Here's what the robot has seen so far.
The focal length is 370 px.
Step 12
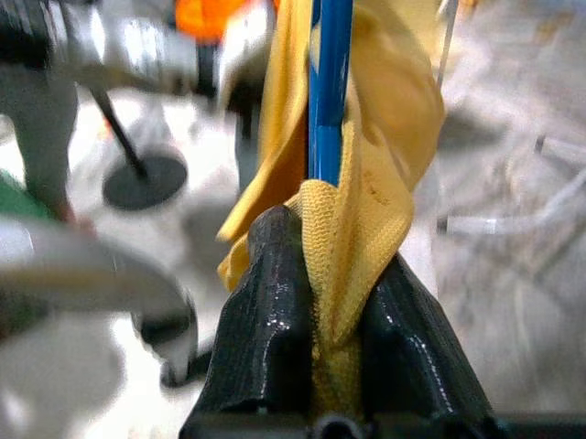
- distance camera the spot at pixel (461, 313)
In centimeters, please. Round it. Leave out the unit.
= 92
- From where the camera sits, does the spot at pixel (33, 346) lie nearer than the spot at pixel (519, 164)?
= yes
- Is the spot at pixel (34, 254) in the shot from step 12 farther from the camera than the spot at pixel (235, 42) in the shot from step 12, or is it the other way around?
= spot at pixel (34, 254) in the shot from step 12
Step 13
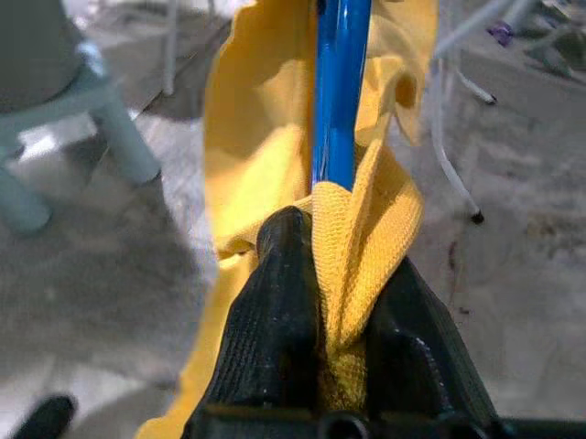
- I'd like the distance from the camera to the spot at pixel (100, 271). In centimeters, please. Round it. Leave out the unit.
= 79
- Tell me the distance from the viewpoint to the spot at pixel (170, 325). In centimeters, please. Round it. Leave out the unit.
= 74
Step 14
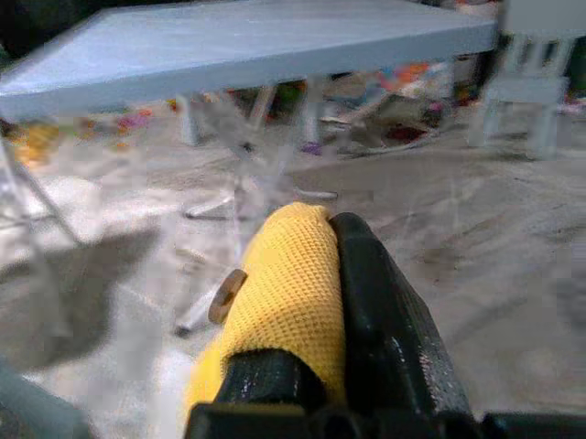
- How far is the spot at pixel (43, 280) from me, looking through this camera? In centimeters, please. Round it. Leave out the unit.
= 97
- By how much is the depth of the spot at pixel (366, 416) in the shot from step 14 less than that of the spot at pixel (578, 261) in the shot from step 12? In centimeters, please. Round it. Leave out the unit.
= 91
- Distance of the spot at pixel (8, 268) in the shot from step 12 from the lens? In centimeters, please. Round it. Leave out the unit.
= 37
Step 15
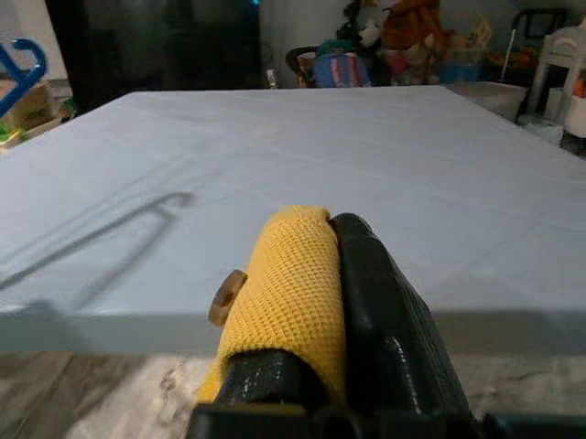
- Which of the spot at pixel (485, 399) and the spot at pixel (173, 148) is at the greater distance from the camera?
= spot at pixel (485, 399)
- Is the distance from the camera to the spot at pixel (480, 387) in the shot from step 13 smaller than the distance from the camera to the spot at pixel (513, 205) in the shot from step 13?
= yes
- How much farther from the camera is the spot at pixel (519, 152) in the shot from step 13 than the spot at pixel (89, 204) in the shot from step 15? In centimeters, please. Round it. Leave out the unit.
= 69
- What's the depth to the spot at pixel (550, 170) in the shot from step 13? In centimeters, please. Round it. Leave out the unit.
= 103
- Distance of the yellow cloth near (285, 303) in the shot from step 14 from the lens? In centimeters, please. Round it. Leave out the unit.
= 6
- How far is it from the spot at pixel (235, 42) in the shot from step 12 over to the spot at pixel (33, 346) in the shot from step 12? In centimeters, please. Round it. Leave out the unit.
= 102
